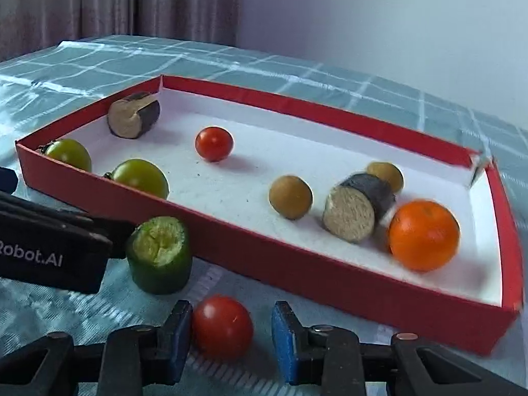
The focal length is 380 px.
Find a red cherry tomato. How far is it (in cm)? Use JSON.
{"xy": [214, 141], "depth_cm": 27.5}
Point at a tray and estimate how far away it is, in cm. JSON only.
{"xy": [465, 303], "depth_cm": 14.3}
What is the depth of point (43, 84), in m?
0.440
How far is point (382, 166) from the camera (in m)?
0.255
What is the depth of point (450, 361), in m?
0.072
